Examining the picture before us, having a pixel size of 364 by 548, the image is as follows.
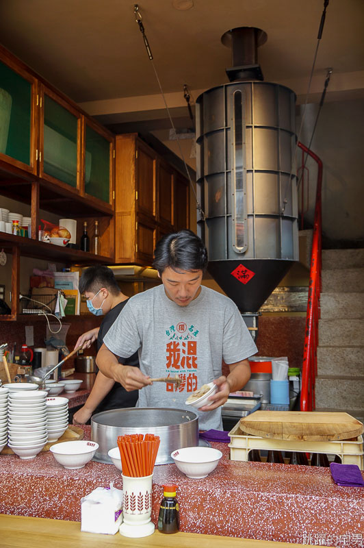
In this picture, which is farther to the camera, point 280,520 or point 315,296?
point 315,296

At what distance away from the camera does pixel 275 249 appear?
144 inches

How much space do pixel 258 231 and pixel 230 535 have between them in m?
2.57

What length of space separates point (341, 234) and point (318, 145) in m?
1.40

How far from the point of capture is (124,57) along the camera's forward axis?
13.0 ft

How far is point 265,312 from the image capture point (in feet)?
19.5

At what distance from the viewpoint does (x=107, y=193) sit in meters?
4.50

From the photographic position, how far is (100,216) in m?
4.61

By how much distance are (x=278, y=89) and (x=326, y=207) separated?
3.68m

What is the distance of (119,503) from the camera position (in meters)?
1.31

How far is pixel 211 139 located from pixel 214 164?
8.5 inches

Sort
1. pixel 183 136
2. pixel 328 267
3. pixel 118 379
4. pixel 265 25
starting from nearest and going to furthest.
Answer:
pixel 118 379 < pixel 265 25 < pixel 183 136 < pixel 328 267

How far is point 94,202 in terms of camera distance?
4.21 metres

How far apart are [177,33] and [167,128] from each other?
149 centimetres

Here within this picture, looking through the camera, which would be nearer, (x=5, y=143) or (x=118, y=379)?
(x=118, y=379)

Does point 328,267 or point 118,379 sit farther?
point 328,267

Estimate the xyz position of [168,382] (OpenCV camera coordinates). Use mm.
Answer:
(-53, 432, 1959)

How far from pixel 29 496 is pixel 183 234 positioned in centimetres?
106

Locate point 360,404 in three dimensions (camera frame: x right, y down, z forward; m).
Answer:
(1.47, 1.07, 4.04)

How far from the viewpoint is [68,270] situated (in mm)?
4453

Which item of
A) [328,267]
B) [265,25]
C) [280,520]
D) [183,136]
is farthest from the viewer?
[328,267]

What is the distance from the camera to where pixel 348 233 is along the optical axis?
705 cm

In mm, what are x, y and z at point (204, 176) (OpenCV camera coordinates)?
(181, -769, 3877)
